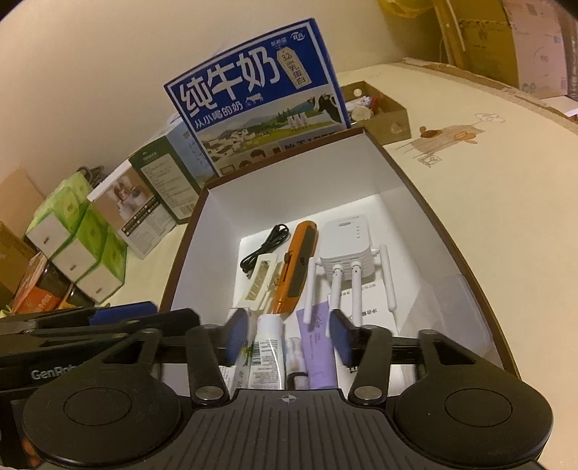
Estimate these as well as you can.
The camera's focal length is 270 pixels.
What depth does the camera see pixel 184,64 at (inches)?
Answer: 33.7 inches
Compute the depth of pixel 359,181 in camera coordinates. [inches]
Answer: 15.1 inches
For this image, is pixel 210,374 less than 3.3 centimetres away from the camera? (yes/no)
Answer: no
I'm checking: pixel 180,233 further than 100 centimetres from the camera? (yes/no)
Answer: no
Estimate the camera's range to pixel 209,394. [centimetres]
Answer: 5.7 centimetres
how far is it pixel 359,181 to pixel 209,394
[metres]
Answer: 0.376 metres
